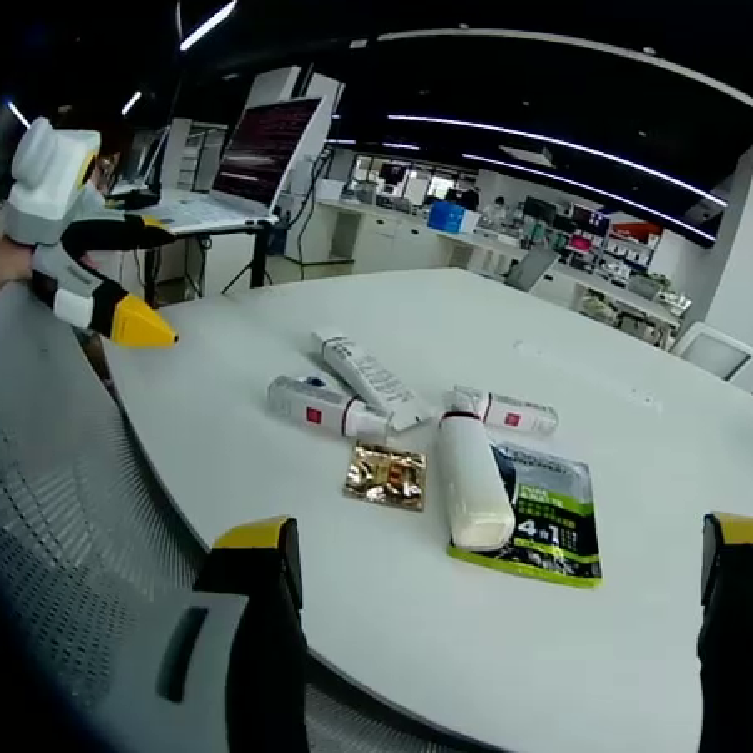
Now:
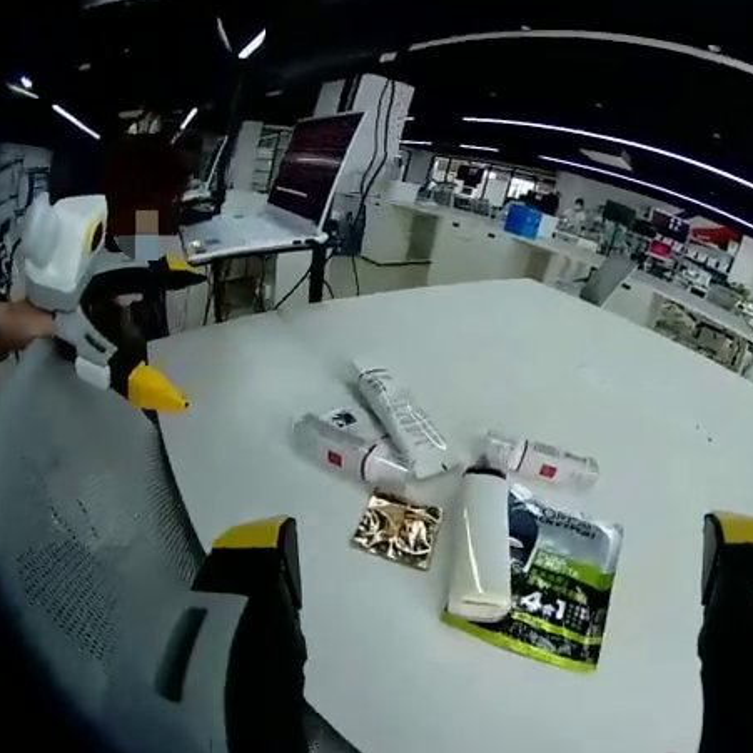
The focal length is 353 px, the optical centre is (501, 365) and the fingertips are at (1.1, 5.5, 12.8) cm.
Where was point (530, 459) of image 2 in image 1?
[494, 410]
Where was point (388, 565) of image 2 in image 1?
[383, 509]
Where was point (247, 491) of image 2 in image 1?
[224, 456]
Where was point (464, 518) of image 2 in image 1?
[454, 458]
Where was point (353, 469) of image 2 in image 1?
[332, 426]
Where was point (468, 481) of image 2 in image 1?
[449, 426]
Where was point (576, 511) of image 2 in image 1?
[544, 452]
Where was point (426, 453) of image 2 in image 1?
[400, 406]
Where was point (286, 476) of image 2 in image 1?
[263, 438]
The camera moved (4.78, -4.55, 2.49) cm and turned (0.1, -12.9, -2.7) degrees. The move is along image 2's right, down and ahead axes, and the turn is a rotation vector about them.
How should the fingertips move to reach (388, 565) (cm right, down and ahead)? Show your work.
Match in image 1: (383, 509)
Lens distortion: too large to triangulate
Depth by eye ~ 22.2 cm
Right of the camera ~ -8.4 cm
Down from the camera ~ 14.9 cm
Offset = (right, down, depth) - fingertips = (-8.4, 14.9, 22.2) - (1.1, 5.5, 12.8) = (-9.5, 9.4, 9.4) cm
Would closing now pinch that exact spot? no
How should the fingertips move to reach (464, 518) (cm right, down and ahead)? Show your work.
Match in image 1: (454, 458)
Lens distortion: small
Without the rotation = (454, 458) rotated by (-0.1, 12.9, 2.7) degrees = (529, 458)
Shift in x = 529 - 464 = 65 px
Pixels from centre = 529 - 501 = 28 px
Depth = (focal length * move right - pixels from centre * move ahead) / shift = (353 * 4.78 - 28 * 2.49) / 65 = (1687.34 - 69.72) / 65 = 1617.62 / 65 = 24.9 cm
Right of the camera ~ -2.8 cm
Down from the camera ~ 11.6 cm
Offset = (right, down, depth) - fingertips = (-2.8, 11.6, 24.9) - (1.1, 5.5, 12.8) = (-3.9, 6.1, 12.1) cm
Would closing now pinch that exact spot? no
